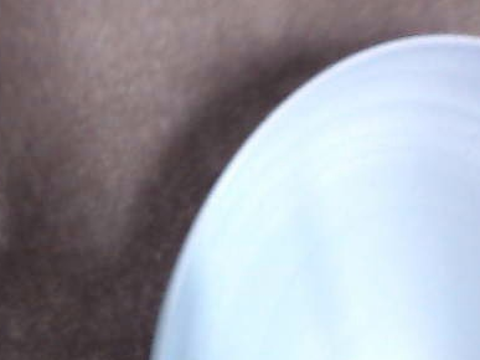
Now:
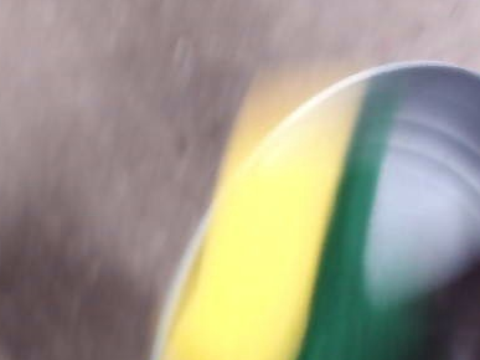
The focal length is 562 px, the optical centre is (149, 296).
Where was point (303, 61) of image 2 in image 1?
out of view
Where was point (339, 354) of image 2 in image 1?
out of view
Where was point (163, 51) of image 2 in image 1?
out of view
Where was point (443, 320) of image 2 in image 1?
out of view
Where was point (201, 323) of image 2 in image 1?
out of view
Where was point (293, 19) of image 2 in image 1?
out of view
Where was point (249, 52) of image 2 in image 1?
out of view
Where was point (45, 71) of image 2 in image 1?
out of view
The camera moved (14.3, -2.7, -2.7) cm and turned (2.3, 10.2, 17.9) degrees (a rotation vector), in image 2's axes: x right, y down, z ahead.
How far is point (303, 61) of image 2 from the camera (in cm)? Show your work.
In image 1: out of view, so can't triangulate
Depth by eye: about 35.9 cm
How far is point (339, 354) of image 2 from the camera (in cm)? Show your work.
In image 1: out of view, so can't triangulate
Depth by eye: about 16.5 cm
